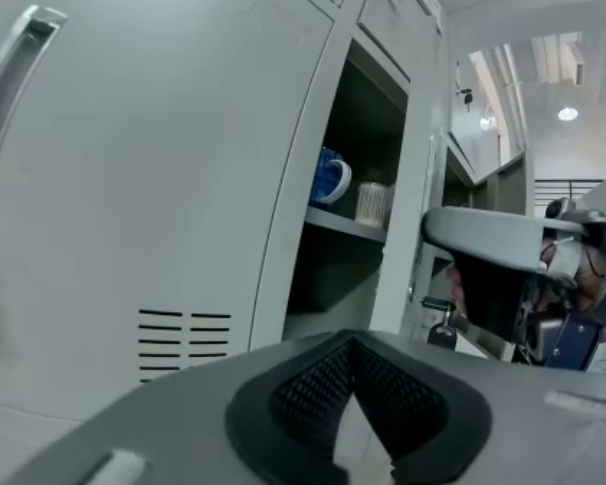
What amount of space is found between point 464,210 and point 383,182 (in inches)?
14.65

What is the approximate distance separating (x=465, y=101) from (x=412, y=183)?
45.6 centimetres

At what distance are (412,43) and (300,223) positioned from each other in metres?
0.383

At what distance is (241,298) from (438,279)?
2.036ft

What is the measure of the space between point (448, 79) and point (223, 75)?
50.9cm

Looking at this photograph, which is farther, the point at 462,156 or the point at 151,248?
the point at 462,156

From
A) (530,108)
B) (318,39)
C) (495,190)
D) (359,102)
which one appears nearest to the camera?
(318,39)

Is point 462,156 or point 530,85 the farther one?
point 530,85

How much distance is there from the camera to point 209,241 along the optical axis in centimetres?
15.7

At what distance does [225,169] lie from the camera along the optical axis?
156 mm

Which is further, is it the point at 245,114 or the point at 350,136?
the point at 350,136

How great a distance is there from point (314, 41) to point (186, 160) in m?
0.176

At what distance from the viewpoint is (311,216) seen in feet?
0.831

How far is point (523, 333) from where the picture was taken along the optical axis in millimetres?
111

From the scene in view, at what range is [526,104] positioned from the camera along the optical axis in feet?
8.962

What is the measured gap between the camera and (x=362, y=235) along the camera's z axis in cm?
30.4

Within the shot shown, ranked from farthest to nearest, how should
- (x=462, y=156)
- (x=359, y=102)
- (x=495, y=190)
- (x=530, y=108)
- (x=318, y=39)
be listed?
1. (x=530, y=108)
2. (x=462, y=156)
3. (x=495, y=190)
4. (x=359, y=102)
5. (x=318, y=39)

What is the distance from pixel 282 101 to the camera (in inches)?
6.70

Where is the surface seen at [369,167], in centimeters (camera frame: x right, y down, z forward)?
(15.6, -18.3, 49.0)

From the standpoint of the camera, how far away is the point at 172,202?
0.461 ft

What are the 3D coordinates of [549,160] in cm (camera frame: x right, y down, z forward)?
(593.3, -198.9, 298.6)

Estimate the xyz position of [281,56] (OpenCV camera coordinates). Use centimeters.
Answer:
(-2.8, -16.5, 16.1)

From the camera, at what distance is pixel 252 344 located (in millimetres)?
184
